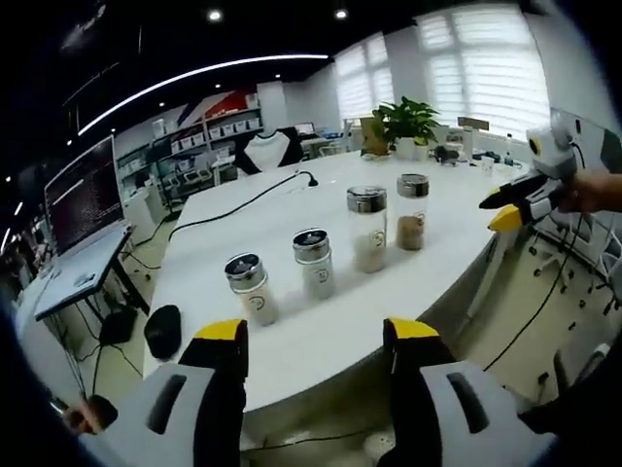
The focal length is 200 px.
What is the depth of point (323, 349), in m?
0.193
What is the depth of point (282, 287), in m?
0.283
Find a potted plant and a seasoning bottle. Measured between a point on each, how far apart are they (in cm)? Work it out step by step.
Potted plant: pixel (406, 125), depth ≈ 89.8 cm
Seasoning bottle: pixel (365, 199), depth ≈ 22.2 cm
Offset in the image plane ≈ 66.2 cm
Depth offset = 89.8 - 22.2 = 67.6 cm
Total distance = √(offset in the image plane² + depth offset²) = √(66.2² + 67.6²) = 94.6 cm
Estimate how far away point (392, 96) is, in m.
2.385
